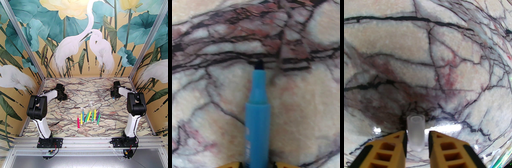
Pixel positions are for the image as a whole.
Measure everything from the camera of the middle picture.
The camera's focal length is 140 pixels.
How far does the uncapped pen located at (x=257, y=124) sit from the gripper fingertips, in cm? Right now, the uncapped pen located at (x=257, y=124) is 2.9 centimeters from the gripper tips.
